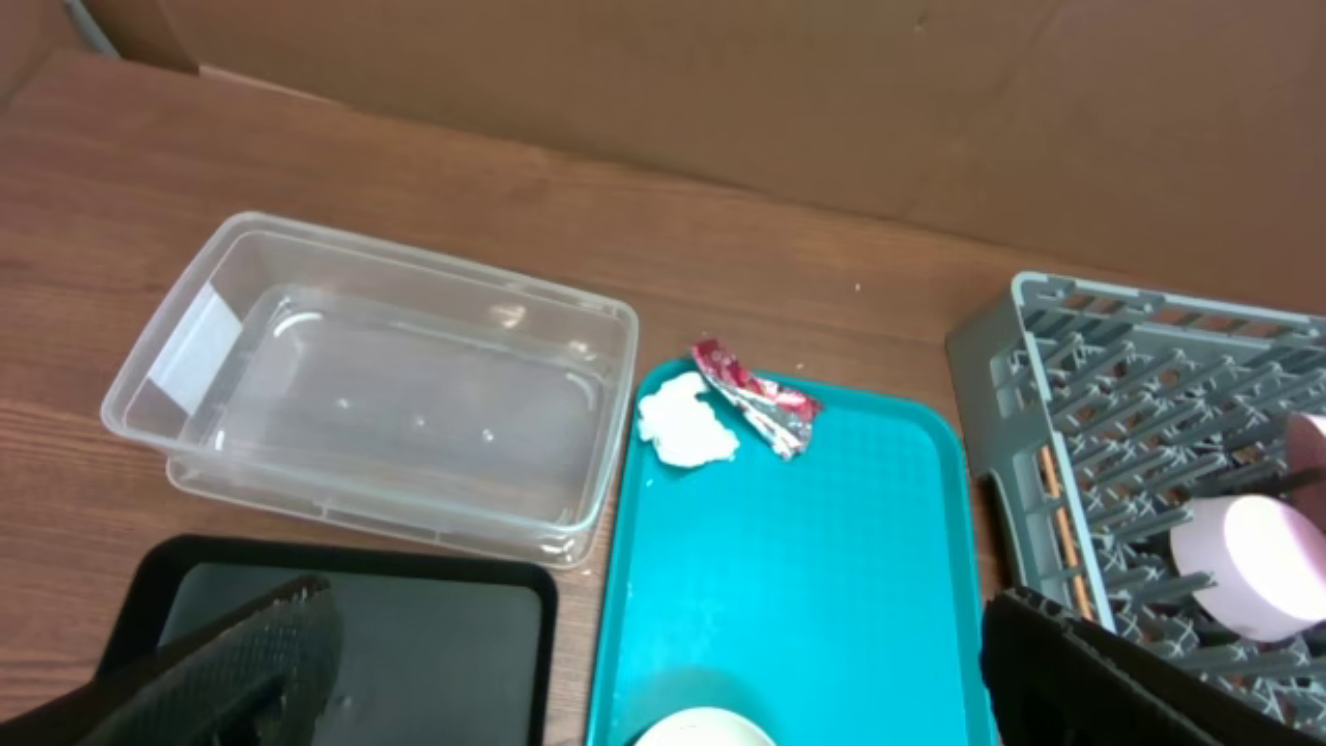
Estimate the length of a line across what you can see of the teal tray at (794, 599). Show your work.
Actual span ≈ 30.7 cm
Edge pixels: (612, 561), (974, 561)
Apparent span = 974 − 612 = 362 px
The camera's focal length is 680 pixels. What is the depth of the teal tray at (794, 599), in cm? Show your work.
Distance = focal length × actual span / apparent span = 680 × 30.7 / 362 = 57.7 cm
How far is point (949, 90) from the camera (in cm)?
61.4
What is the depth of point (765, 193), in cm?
74.9
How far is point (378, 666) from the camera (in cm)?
45.8
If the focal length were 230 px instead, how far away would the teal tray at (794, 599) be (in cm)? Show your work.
Distance = focal length × actual span / apparent span = 230 × 30.7 / 362 = 19.5 cm
